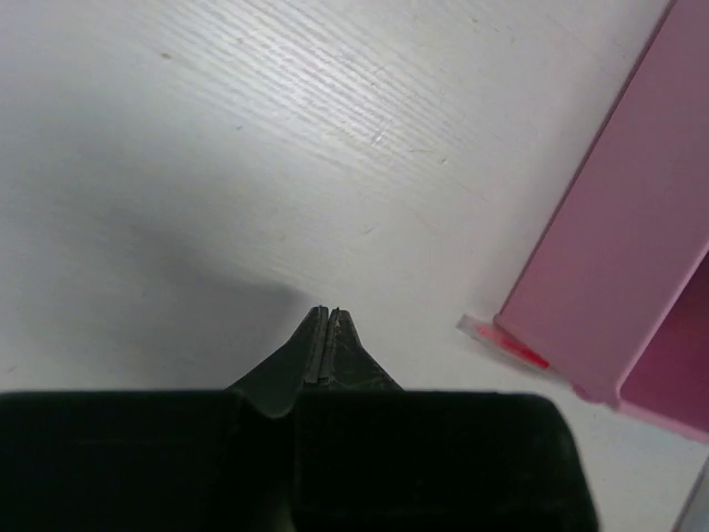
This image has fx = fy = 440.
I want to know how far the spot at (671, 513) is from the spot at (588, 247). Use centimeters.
About 24.4 centimeters apart.
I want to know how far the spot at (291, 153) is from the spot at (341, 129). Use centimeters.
About 2.2 centimeters apart.
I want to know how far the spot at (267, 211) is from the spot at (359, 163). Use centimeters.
About 4.1 centimeters apart.
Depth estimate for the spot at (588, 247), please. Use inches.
7.0 inches.
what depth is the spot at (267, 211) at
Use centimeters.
Approximately 17.1 centimeters.
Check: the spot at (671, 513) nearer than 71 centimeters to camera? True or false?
true
